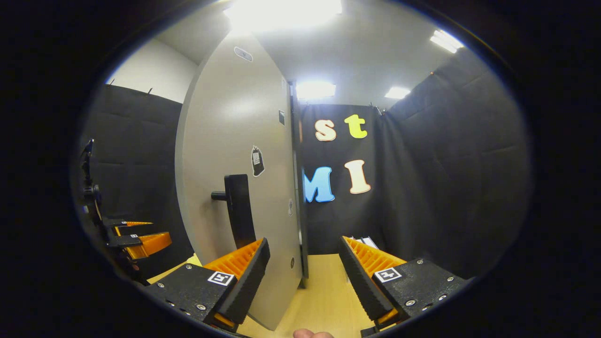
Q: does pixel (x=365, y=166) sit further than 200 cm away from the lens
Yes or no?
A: No.
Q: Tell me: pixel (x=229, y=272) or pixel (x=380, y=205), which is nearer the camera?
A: Pixel (x=229, y=272).
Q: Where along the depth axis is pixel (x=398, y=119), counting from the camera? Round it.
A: About 101 cm.
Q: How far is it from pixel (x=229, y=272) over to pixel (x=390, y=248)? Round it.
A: About 124 cm.
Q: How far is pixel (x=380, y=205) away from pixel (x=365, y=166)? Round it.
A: About 39 cm.
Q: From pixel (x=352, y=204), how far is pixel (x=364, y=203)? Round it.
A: About 10 cm.
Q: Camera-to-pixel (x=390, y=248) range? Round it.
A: About 88 cm.
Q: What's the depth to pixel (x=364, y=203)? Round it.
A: About 108 cm.
